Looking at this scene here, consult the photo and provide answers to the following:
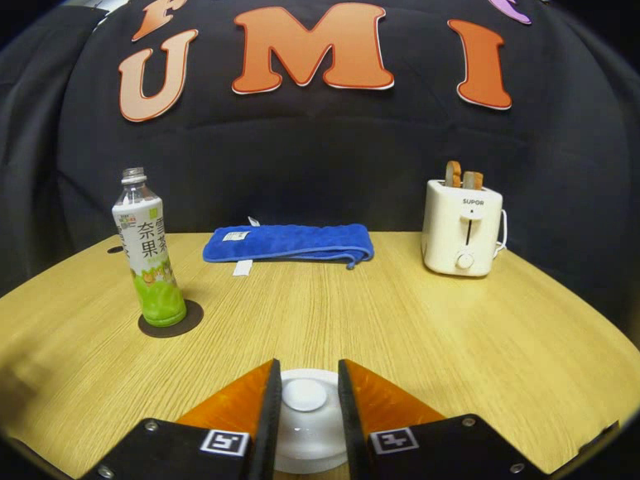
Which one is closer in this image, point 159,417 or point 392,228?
point 159,417

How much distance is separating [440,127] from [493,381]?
66.1cm

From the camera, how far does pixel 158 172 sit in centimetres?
63.0

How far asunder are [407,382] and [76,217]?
104.7 centimetres

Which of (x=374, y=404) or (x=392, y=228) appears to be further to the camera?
(x=392, y=228)

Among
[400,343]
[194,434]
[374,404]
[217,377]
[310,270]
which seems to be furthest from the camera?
[310,270]

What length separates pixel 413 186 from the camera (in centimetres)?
67.1

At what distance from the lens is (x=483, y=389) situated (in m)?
0.177

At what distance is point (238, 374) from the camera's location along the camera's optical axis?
220mm

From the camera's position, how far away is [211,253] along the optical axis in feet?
1.759

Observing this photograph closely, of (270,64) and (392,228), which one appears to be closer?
(270,64)

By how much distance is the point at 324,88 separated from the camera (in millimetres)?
560

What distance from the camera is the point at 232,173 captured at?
654 mm

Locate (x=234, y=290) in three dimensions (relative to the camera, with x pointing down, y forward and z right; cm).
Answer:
(9.2, 40.1, -13.6)

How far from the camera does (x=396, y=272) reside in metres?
0.479

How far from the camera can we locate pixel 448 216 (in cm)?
43.5

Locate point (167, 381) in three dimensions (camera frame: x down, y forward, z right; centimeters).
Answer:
(15.9, 19.3, -14.8)

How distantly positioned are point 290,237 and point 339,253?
0.399 feet

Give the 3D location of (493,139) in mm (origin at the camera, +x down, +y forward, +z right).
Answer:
(-332, 593, 504)

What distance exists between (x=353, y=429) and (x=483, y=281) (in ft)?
1.503

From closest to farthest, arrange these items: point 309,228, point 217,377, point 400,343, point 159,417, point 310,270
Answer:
point 159,417
point 217,377
point 400,343
point 310,270
point 309,228

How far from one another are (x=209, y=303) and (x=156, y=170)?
52.4 centimetres

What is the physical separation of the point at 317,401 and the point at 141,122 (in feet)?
2.710
